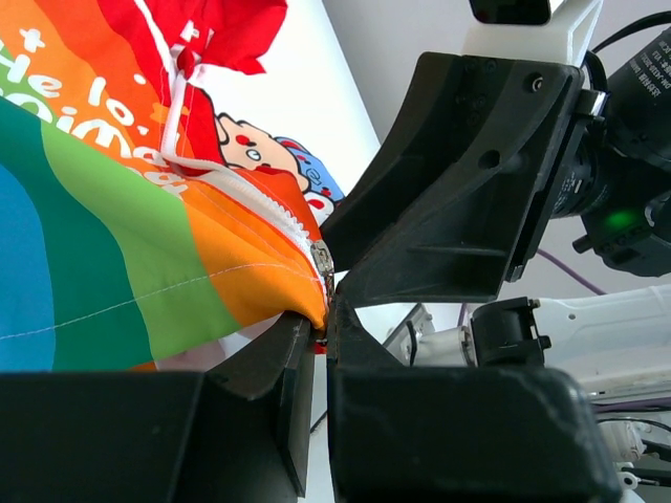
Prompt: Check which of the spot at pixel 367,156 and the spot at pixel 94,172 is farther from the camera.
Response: The spot at pixel 367,156 is the farther one.

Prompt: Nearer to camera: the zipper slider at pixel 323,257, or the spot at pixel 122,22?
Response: It looks like the zipper slider at pixel 323,257 is nearer.

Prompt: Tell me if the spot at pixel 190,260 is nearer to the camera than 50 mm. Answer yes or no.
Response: no

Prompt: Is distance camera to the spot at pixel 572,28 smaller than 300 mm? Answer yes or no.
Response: yes

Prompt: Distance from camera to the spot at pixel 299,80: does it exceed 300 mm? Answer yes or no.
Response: yes

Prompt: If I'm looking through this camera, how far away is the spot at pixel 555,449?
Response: About 30 mm.

